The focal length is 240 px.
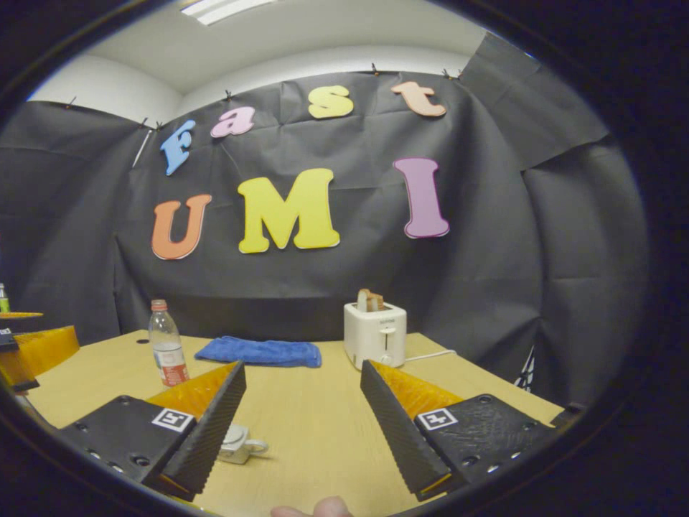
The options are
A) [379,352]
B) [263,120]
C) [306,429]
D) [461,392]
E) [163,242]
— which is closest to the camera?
[306,429]

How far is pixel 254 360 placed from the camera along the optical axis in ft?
1.702

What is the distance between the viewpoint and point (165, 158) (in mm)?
851

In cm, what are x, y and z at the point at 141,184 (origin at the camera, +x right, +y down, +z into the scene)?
(-110.1, -49.4, 82.5)

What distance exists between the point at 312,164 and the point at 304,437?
0.891m

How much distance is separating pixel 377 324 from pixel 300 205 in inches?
20.31

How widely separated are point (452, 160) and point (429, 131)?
0.564 ft

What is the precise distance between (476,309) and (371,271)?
0.406m

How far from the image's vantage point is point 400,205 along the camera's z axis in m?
0.705

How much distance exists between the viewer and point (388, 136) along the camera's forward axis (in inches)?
29.80

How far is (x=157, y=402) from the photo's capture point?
0.057 metres

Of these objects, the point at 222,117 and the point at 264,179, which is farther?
the point at 222,117

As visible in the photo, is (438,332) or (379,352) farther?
(438,332)

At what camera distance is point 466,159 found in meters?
0.690

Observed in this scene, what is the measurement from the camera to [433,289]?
70.8 centimetres

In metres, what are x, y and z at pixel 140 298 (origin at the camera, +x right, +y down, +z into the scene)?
(-0.939, 0.209, 0.730)

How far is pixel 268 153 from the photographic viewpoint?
0.803 metres

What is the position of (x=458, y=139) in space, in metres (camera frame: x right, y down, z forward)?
(0.472, -0.519, 0.696)

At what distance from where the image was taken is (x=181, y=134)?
2.886ft

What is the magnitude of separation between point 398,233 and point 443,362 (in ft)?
1.469

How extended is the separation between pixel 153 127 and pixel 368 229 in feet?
5.600

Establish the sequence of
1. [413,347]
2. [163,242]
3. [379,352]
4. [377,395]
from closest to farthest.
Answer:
[377,395], [379,352], [413,347], [163,242]
